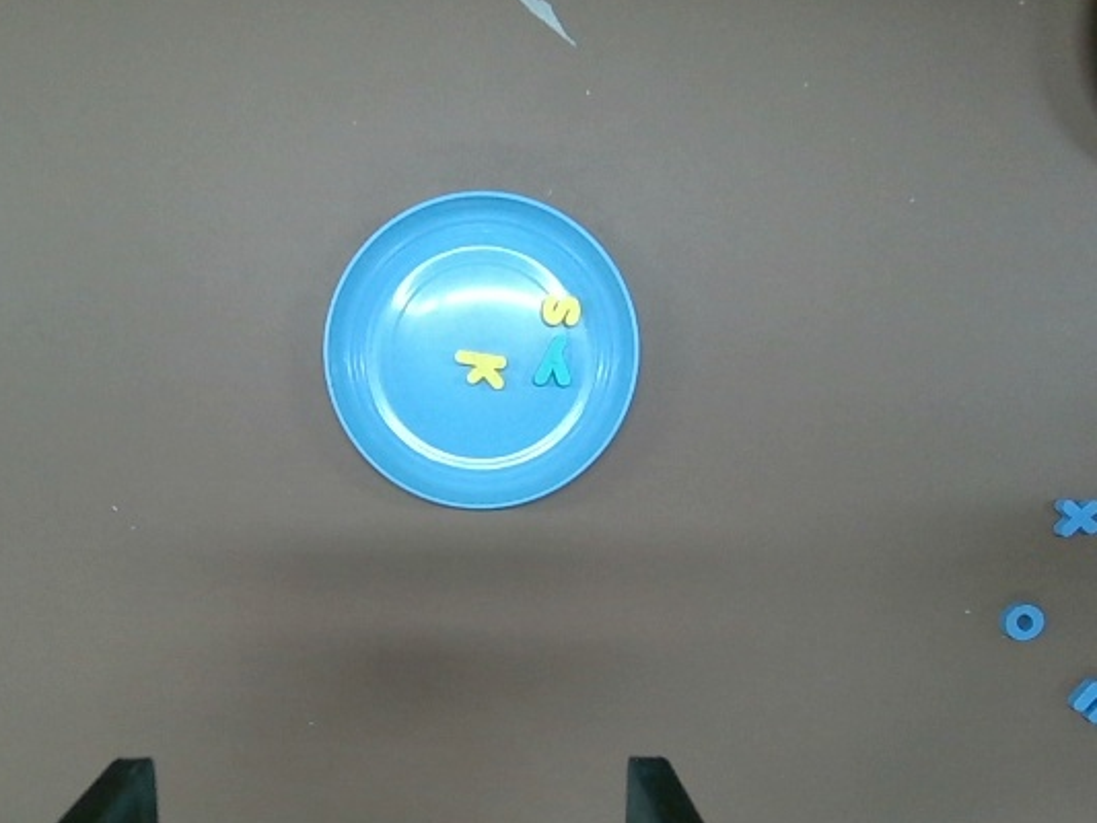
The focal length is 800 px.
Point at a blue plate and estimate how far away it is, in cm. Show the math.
Pixel: (439, 412)
Endpoints: (481, 192), (481, 509)
Size in pixels = 509 - 192 = 317 px
Real size ≈ 19.8 cm
Depth = focal length * real size / size in pixels = 800 * 19.8 / 317 = 50.0 cm
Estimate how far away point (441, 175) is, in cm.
51.0
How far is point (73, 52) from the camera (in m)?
0.507
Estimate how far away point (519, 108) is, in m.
0.503
